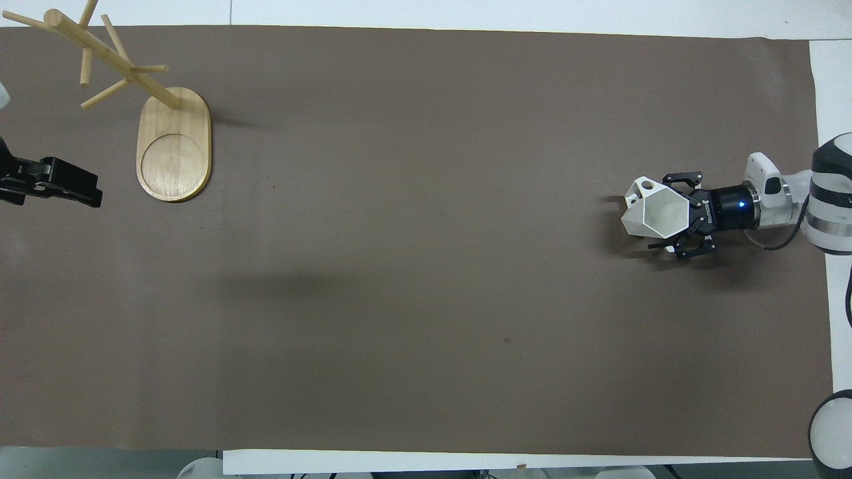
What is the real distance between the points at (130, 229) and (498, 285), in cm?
69.5
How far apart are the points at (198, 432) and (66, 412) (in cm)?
24.2
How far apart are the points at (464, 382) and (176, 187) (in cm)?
64.7
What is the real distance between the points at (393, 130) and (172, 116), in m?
0.414
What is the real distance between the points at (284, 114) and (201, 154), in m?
0.170
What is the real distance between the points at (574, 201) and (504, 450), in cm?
47.4
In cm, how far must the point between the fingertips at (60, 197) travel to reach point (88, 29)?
25.4
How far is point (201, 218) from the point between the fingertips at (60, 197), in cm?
30.7
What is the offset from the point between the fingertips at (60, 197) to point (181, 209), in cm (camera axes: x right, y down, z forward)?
-2.1, -0.7, 30.7
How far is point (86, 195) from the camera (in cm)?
48.8
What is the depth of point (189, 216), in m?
0.848
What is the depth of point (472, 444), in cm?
81.9
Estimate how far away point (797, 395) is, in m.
0.834
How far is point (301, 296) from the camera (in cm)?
84.3
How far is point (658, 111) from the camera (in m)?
0.877
